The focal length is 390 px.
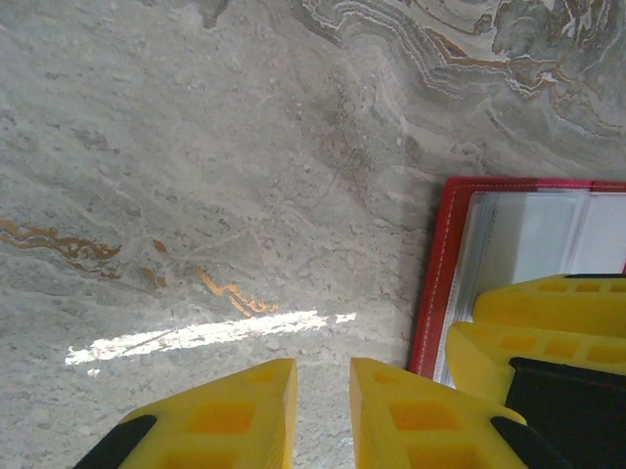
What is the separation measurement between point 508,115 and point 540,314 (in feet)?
0.271

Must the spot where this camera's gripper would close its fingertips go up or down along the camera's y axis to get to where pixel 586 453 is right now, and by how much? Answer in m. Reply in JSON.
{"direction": "down", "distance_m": 0.019}

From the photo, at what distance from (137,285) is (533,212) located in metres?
0.164

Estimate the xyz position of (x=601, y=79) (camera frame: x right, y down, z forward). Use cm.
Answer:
(13.7, -7.5, 18.3)

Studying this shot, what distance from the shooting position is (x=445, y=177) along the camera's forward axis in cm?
15.4

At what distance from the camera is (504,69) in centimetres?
15.4

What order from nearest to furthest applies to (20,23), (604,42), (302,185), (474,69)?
(20,23) → (302,185) → (474,69) → (604,42)

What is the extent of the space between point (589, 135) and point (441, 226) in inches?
4.15

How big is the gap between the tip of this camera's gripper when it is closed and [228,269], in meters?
0.048

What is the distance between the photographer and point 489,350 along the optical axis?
11.6cm

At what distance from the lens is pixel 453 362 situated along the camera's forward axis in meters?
0.137

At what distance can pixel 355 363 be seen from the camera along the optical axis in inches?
3.33

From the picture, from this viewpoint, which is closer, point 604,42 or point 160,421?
point 160,421

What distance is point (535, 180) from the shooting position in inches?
6.75

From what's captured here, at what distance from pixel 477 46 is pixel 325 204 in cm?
8.6

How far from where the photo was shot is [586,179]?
0.198 metres

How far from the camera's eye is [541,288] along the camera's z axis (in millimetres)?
153

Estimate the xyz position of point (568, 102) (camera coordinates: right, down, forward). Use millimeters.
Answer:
(117, -62, 177)

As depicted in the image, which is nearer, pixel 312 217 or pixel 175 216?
pixel 175 216

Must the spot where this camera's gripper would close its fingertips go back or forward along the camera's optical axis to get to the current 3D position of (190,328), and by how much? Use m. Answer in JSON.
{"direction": "forward", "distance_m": 0.028}

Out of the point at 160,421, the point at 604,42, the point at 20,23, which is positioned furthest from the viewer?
the point at 604,42

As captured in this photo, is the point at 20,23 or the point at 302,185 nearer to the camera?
the point at 20,23

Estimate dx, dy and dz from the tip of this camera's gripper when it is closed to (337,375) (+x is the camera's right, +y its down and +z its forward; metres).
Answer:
(0.007, 0.021, 0.060)

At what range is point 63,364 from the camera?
0.349 feet

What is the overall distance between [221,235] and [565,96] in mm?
168

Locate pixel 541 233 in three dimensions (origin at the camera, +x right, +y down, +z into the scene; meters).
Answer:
(0.105, -0.001, 0.179)

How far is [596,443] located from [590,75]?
16.5 cm
